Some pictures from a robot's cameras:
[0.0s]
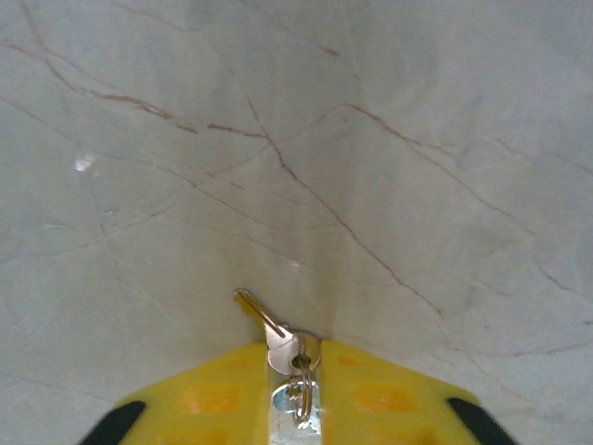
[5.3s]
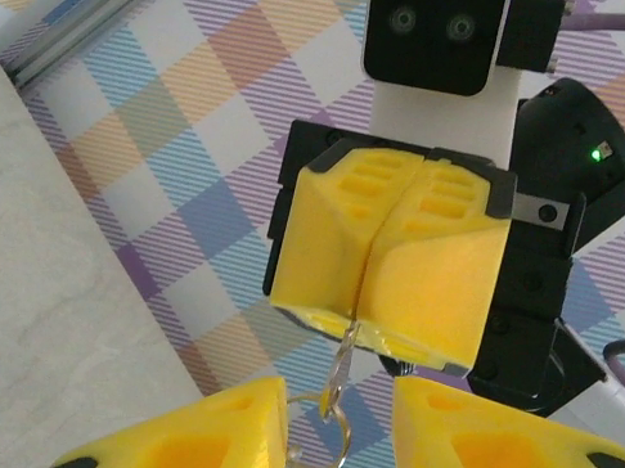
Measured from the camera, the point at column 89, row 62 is 755 millimetres away.
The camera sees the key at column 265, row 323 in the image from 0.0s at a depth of 85 millimetres.
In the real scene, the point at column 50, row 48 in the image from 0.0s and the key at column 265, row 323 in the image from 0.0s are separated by 66 millimetres, point to point.
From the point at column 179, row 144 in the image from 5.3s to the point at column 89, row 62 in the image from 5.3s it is 187 millimetres.
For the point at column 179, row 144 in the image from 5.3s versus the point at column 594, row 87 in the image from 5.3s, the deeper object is the point at column 179, row 144 in the image from 5.3s.
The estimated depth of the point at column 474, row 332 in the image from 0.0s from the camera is 90 millimetres.
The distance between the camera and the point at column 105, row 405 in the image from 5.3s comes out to 539 millimetres.
